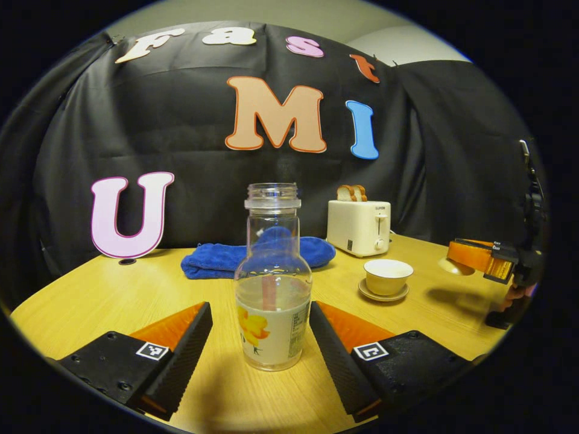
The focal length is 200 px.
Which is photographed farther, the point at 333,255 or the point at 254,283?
the point at 333,255

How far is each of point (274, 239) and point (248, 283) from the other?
0.036 meters

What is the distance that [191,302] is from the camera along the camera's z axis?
9.93 inches

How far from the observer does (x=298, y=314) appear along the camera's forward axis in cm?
11.6

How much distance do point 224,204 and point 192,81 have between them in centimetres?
50.5

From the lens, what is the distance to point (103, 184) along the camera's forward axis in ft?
1.302

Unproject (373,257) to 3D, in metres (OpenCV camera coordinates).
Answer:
(0.241, 0.128, 0.506)

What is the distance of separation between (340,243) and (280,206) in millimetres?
505

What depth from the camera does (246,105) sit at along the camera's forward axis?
0.492 meters

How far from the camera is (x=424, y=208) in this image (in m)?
0.886

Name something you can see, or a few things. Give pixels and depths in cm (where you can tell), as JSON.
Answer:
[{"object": "clear water bottle", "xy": [272, 283]}, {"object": "blue towel", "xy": [219, 260], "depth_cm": 37.5}, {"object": "open teacup", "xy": [388, 276]}]

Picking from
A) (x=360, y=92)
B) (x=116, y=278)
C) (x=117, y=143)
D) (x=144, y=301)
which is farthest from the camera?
(x=360, y=92)

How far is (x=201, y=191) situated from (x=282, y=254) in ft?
1.691

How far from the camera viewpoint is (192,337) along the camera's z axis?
0.266 feet

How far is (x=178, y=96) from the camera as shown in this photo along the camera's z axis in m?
0.432

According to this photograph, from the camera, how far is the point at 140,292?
24.8 cm

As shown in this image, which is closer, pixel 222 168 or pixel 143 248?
pixel 143 248

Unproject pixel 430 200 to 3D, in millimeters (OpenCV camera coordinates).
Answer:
(787, -107, 862)
